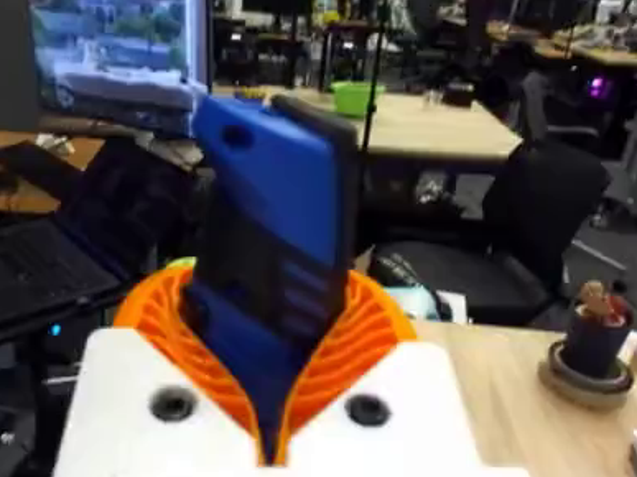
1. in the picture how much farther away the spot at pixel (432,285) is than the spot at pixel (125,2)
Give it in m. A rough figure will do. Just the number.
0.6
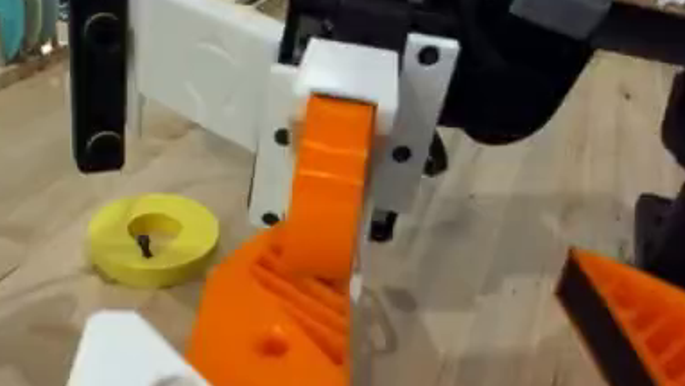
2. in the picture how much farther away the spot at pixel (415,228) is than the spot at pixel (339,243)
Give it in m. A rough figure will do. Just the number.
0.3
